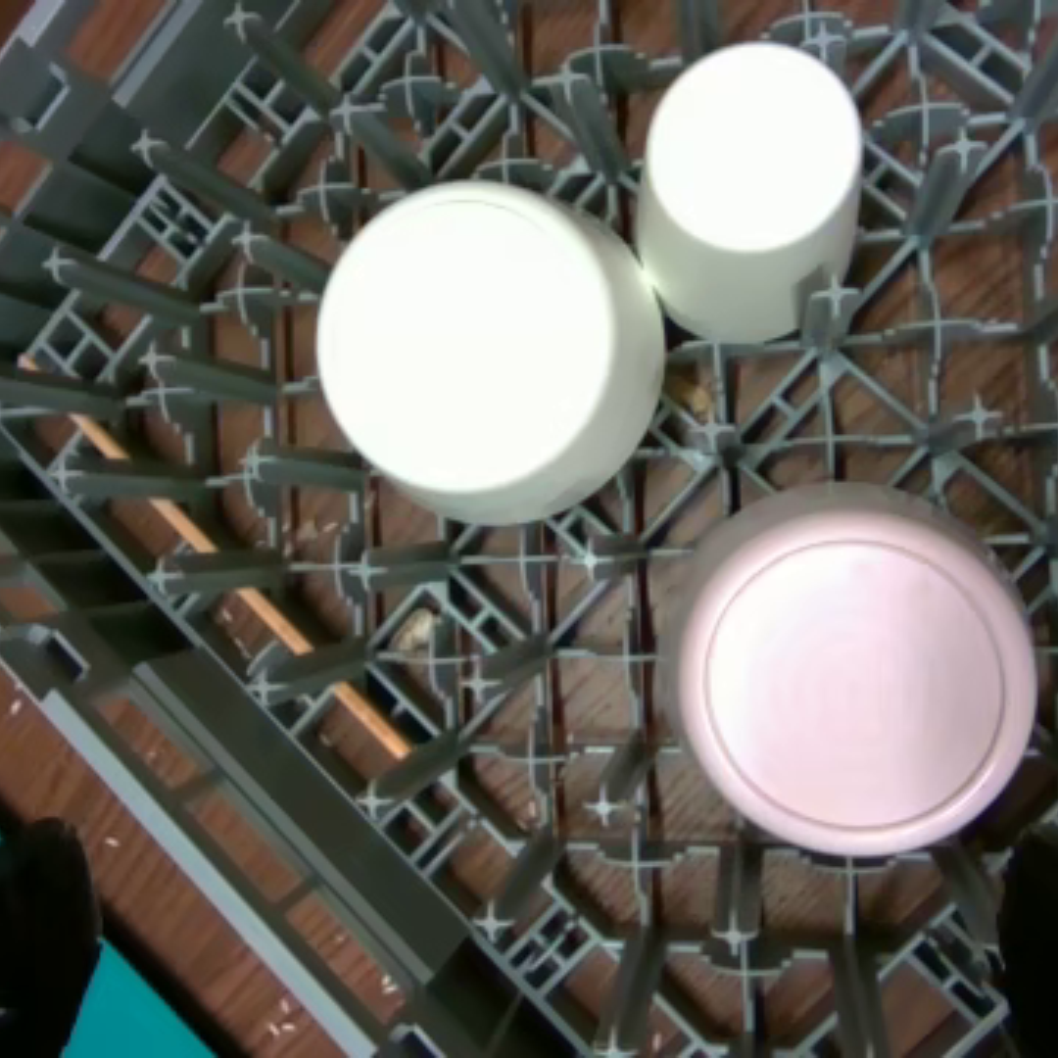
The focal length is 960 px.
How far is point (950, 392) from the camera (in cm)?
34.9
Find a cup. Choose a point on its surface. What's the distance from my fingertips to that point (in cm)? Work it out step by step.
Where the fingertips would meet: at (541, 874), depth ~ 9.5 cm
Cup: at (489, 321), depth ~ 29.5 cm
Forward = object depth - fingertip depth = 29.5 - 9.5 = 20.0 cm
Right of the fingertips ~ -1.6 cm
Down from the fingertips ~ -9.7 cm
Distance = sqrt(forward**2 + right**2 + down**2) = sqrt(20.0**2 + (-1.6)**2 + (-9.7)**2) = 22.3 cm
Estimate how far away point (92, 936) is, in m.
0.095
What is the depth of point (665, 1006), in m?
0.360
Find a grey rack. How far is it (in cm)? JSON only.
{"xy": [530, 971], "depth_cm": 37.5}
